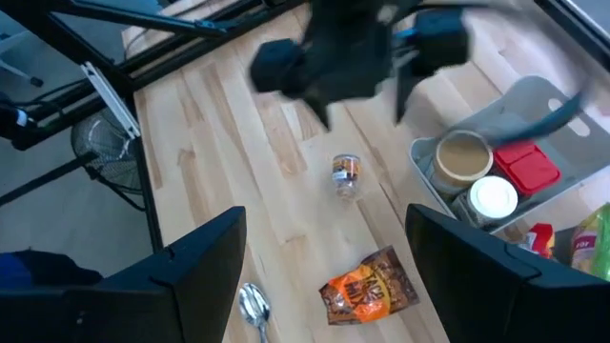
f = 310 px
For the snack packet located at (369, 293), the width is 66 millimetres.
The spoon appears at a camera distance of 434 millimetres.
Measured along its longest side, the snack packet located at (369, 293) is about 118 millimetres.
The spoon located at (254, 309) and the snack packet located at (369, 293) are 161 millimetres apart.
